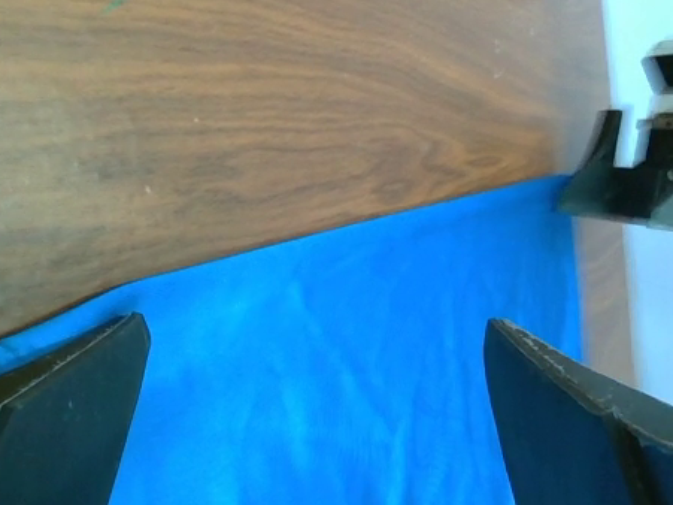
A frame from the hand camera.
1. Which one is less deep in the scene, the spot at (527, 268) or the spot at (45, 85)? Answer in a sentence.
Measured from the camera, the closer of the spot at (527, 268) and the spot at (45, 85) is the spot at (45, 85).
2. Depth of the spot at (33, 48) from the viewer? Answer in a sentence.
Seen from the camera, the spot at (33, 48) lies at a depth of 0.137 metres.
3. In this image, is the spot at (455, 214) over 0.5 metres away from the camera? (yes/no)
No
4. what is distance between the spot at (33, 48) and the spot at (93, 310)
Answer in a sentence.
The straight-line distance between the spot at (33, 48) and the spot at (93, 310) is 0.064 metres.
5. what is distance of the spot at (669, 286) to the camera
Answer in a sentence.
Looking through the camera, the spot at (669, 286) is about 0.799 metres away.
6. Tell me how far into the scene the spot at (93, 310) sits, measured from the camera. Answer in a sentence.
From the viewpoint of this photo, the spot at (93, 310) is 0.146 metres away.
7. I'm wondering how far the spot at (527, 268) is from the spot at (669, 286). Answer in a sentence.
Taking depth into account, the spot at (669, 286) and the spot at (527, 268) are 0.498 metres apart.
8. Does the spot at (339, 342) fall at a range of less than 0.1 metres from the camera? (yes/no)
No
